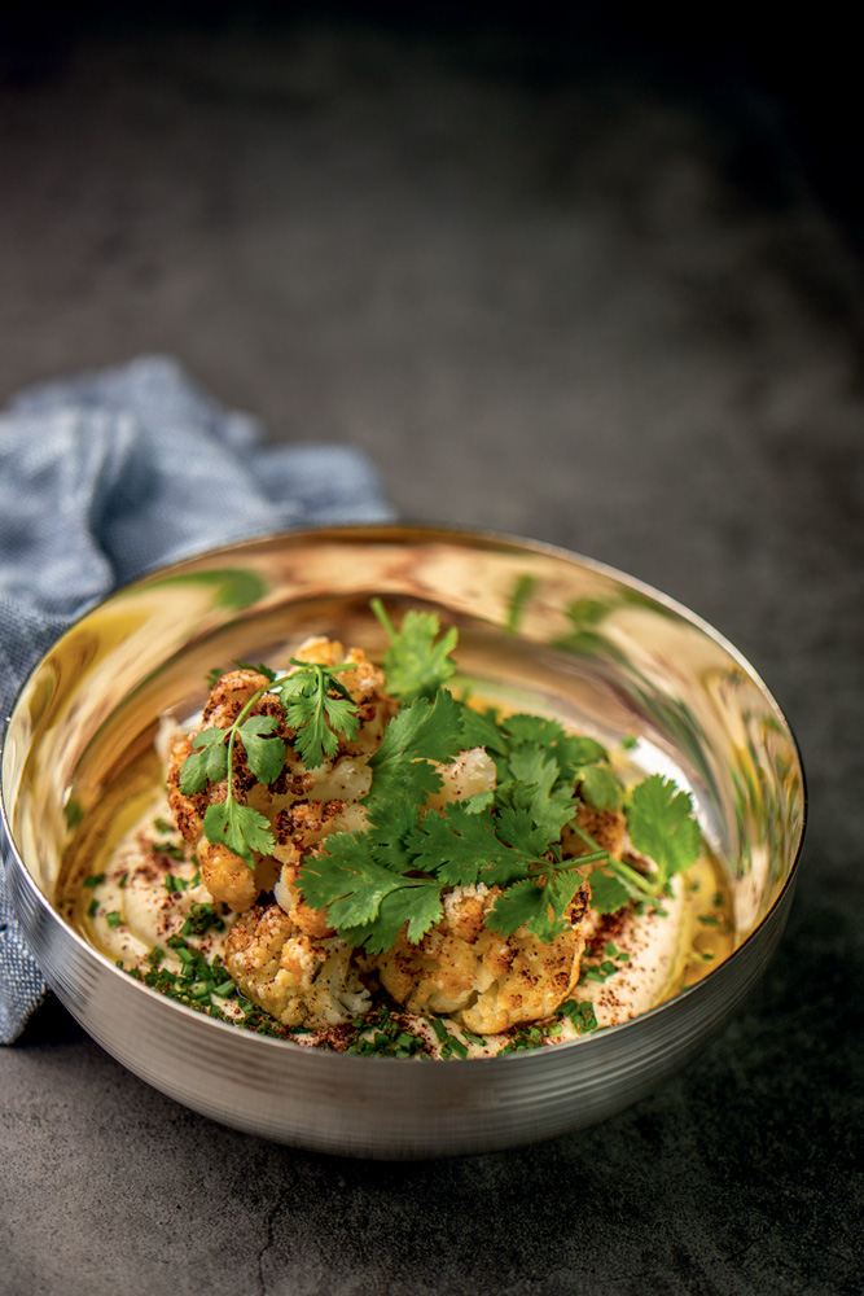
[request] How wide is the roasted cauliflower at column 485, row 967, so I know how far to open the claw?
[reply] 1.7 inches
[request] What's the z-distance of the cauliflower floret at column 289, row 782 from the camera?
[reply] 15.5 inches
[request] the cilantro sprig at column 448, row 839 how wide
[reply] 2.4 inches
